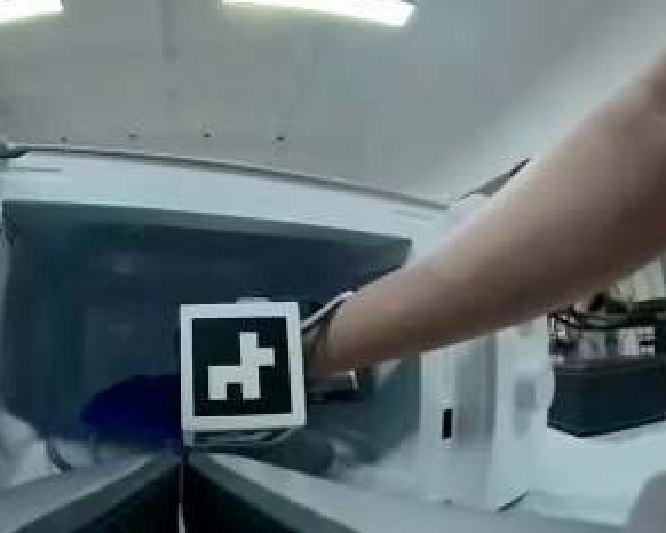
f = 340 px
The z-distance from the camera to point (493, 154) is 3.45 m.
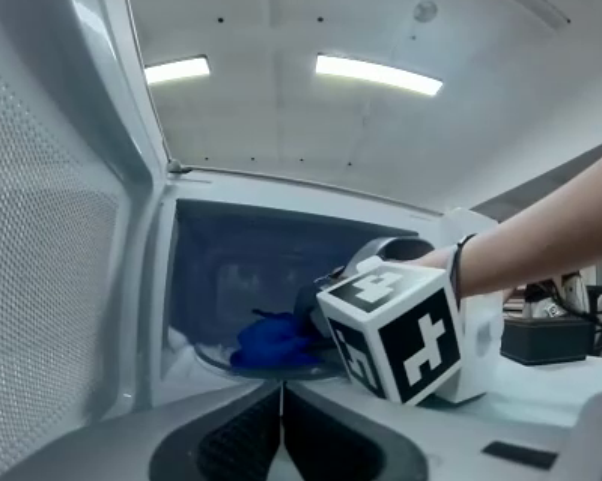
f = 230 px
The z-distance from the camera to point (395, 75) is 1.91 m.
